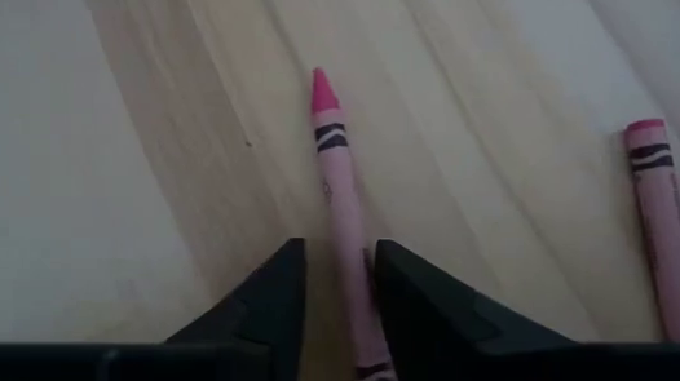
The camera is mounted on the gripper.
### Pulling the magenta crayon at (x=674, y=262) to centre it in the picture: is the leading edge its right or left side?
Left

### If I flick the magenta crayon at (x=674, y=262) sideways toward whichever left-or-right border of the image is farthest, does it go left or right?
Left

